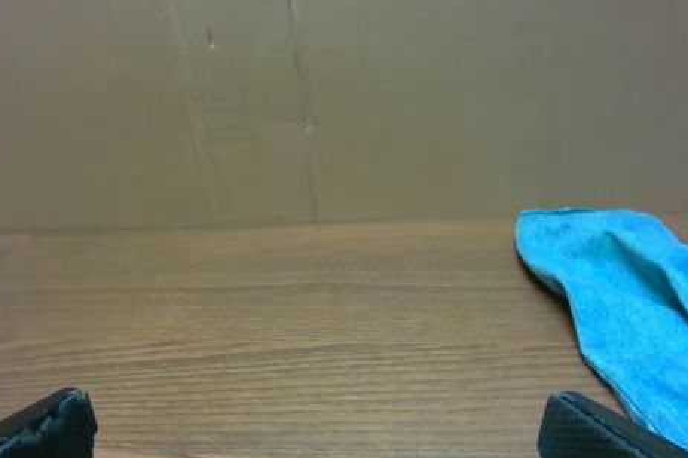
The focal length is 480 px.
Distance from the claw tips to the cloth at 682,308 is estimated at 38.6 centimetres.
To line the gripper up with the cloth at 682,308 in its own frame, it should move 27.6 centimetres right and 12.7 centimetres down.
